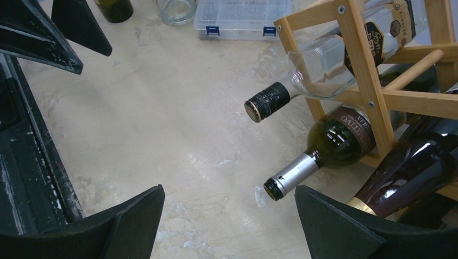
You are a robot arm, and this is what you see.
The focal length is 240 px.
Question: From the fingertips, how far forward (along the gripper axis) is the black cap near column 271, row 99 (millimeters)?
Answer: roughly 132 millimeters

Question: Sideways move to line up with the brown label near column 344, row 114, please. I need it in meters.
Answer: right 0.146 meters

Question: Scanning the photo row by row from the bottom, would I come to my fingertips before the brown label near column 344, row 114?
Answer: yep

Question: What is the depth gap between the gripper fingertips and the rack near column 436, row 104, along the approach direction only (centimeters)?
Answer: roughly 7.7 centimeters

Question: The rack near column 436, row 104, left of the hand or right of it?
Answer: right

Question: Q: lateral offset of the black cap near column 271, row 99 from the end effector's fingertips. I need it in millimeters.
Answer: right 46 millimeters

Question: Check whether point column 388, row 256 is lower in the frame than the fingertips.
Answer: yep

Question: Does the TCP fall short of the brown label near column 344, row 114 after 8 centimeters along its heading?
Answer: yep

